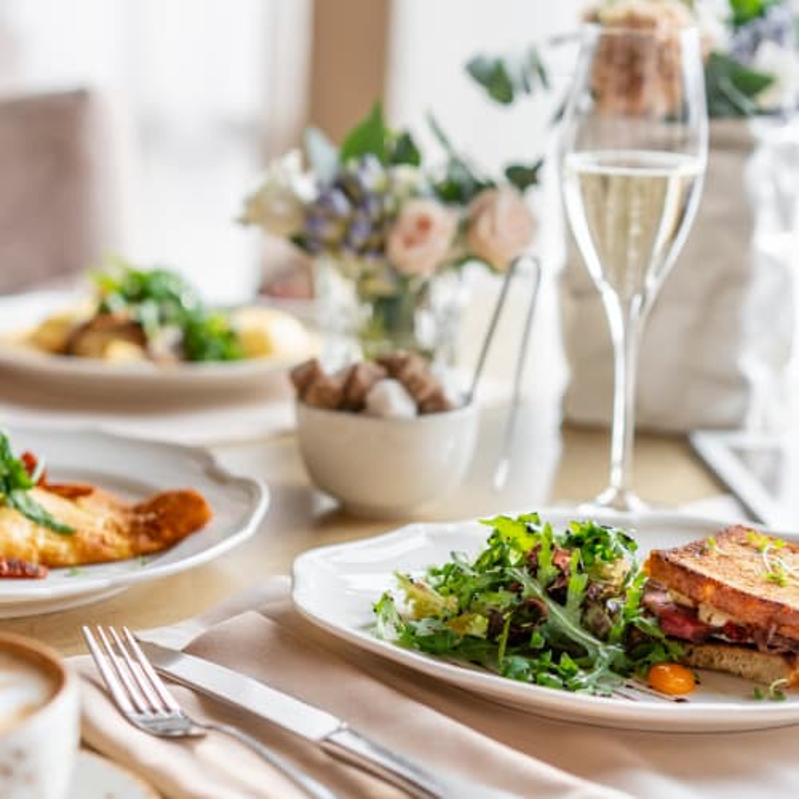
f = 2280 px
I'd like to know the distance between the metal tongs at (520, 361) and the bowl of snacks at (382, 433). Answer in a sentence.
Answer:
distance from the metal tongs at (520, 361) to the bowl of snacks at (382, 433) is roughly 14 centimetres
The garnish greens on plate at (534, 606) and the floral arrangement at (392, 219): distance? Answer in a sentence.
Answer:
The garnish greens on plate at (534, 606) and the floral arrangement at (392, 219) are 39 centimetres apart.
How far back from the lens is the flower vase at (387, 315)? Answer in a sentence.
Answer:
By my estimate, the flower vase at (387, 315) is 128 centimetres from the camera.
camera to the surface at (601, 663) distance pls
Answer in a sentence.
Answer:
The distance from the camera to the surface at (601, 663) is 87 centimetres.
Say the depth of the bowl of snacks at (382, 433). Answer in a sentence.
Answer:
From the viewpoint of this photo, the bowl of snacks at (382, 433) is 109 centimetres away.
